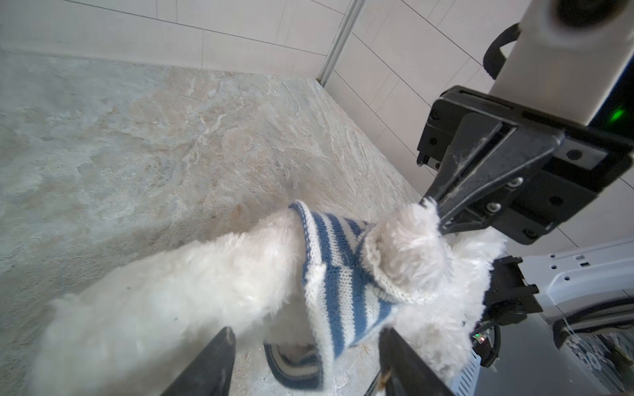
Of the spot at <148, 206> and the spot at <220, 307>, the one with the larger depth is the spot at <148, 206>.
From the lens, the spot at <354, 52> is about 77.5 centimetres away.
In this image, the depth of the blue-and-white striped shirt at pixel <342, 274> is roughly 11.5 centimetres.
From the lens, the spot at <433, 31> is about 61.2 centimetres away.
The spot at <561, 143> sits 11.7 centimetres from the camera.
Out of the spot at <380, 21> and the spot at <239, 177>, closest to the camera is the spot at <239, 177>.
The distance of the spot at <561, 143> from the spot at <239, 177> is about 39.8 centimetres.
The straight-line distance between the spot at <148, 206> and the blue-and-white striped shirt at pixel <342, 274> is 32.0 centimetres.
